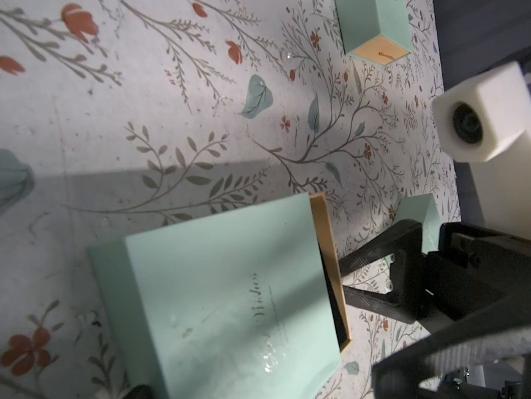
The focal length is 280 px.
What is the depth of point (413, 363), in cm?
9.0
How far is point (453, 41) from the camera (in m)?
0.589
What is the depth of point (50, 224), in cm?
9.6
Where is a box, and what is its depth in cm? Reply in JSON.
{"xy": [214, 287], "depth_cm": 9.9}
